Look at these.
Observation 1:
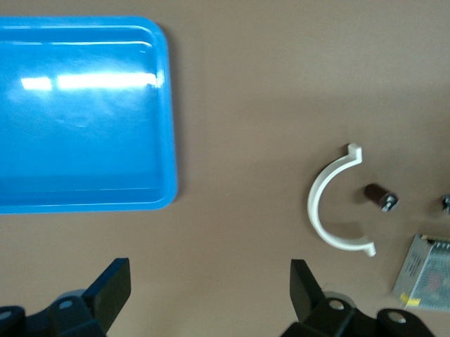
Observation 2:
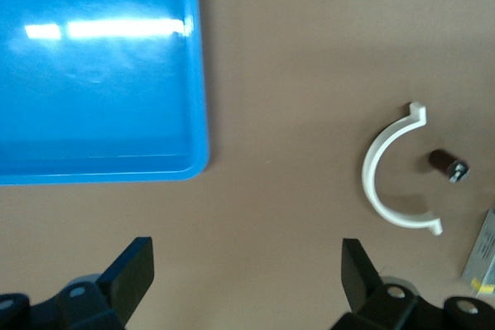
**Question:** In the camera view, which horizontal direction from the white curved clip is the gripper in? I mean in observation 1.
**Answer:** Left

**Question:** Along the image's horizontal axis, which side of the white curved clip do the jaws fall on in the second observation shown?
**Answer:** Left

